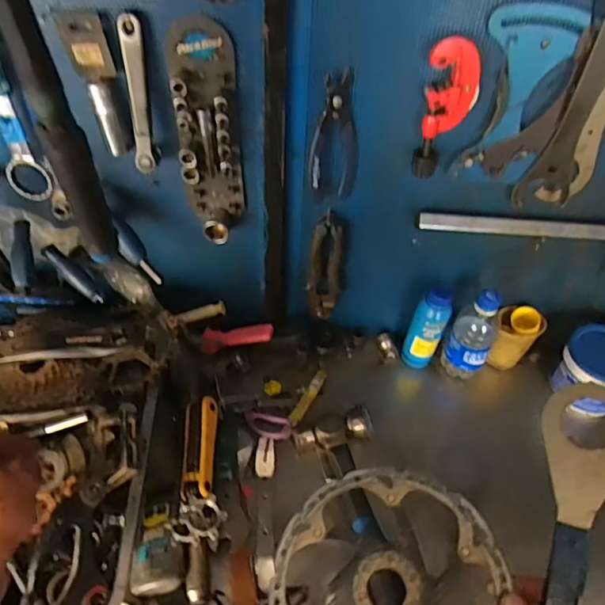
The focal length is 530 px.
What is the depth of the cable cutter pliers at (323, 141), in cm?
61.3
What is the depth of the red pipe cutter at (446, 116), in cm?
58.0
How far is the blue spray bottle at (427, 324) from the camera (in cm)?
79.8
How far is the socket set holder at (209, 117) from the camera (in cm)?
60.6
